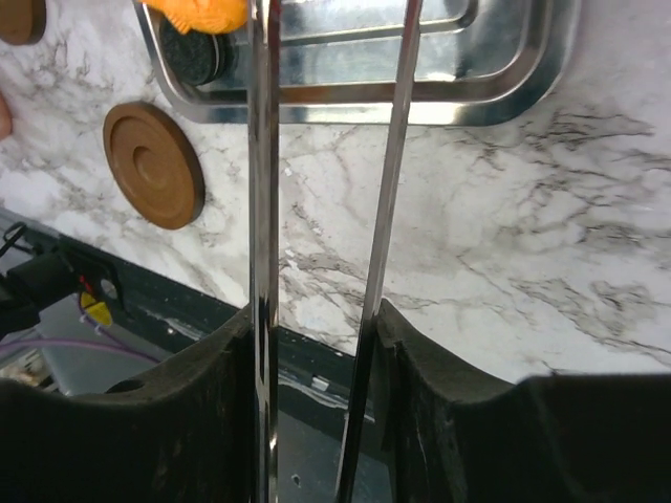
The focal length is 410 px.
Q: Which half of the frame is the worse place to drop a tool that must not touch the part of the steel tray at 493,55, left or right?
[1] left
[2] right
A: 2
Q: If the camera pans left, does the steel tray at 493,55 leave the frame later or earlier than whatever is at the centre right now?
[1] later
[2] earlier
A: 2
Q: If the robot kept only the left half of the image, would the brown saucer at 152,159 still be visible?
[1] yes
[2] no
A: 1
